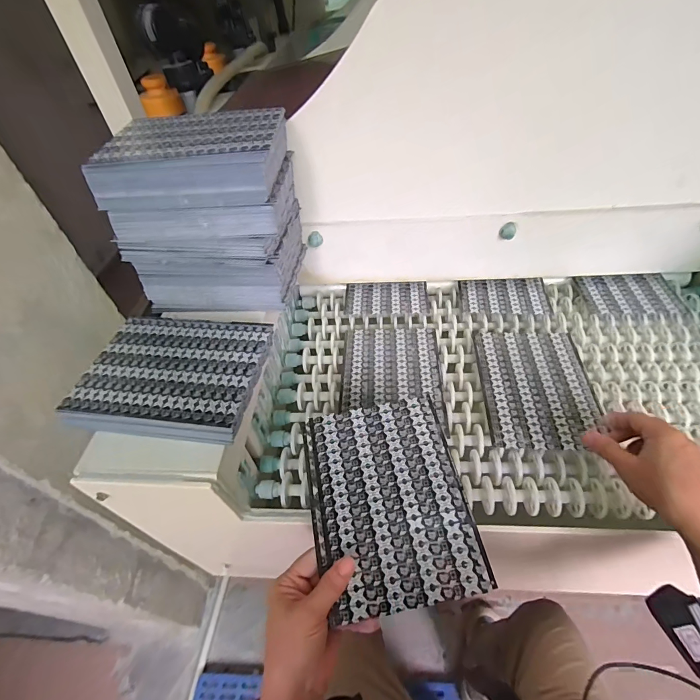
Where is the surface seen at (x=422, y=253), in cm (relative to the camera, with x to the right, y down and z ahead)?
(13.5, -17.8, 69.3)

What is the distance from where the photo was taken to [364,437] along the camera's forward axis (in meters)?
0.415

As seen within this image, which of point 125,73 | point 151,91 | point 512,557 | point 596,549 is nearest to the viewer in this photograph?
point 125,73

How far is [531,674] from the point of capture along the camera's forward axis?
567mm

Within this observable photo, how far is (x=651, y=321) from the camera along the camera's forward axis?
0.587 metres

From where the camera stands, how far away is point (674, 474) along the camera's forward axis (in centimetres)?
32.9

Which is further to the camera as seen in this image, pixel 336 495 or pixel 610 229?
pixel 610 229

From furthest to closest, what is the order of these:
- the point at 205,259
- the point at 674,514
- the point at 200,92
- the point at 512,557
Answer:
the point at 200,92
the point at 512,557
the point at 205,259
the point at 674,514

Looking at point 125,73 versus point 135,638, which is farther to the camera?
point 135,638

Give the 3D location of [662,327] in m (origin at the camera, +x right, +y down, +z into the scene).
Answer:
(0.480, -0.035, 0.578)

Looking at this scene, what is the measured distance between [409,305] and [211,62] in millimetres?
1155

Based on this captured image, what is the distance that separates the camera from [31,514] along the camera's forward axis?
0.602 m

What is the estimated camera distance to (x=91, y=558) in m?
0.711

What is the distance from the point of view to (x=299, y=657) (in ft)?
0.986

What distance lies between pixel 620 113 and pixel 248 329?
627 millimetres

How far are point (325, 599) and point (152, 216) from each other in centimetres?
43.7

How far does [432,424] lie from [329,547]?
165 millimetres

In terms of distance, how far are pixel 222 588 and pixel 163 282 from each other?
1.105 metres

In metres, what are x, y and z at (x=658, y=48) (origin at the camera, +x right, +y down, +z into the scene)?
(0.407, -0.398, 0.495)

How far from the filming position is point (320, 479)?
391mm

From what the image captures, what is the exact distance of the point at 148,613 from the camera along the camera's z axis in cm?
88.8

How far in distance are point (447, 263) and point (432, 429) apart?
1.250 ft

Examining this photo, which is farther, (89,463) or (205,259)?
(205,259)
